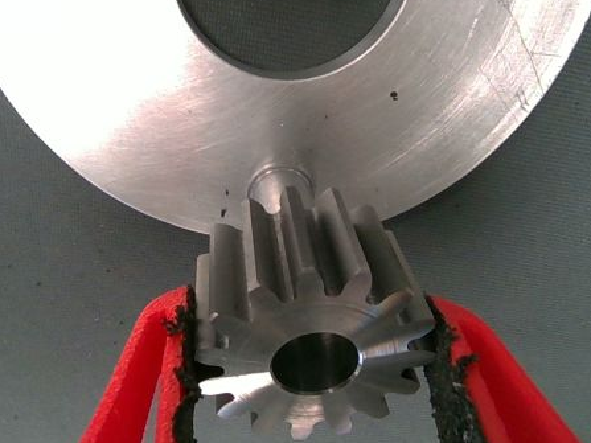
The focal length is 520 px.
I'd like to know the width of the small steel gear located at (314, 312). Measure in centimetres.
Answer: Roughly 4 centimetres.
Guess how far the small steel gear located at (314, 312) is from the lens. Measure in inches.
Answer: Roughly 3 inches.
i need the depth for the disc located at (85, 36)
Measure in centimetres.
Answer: Roughly 11 centimetres.
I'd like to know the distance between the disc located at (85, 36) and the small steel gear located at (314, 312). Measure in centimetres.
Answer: Roughly 7 centimetres.
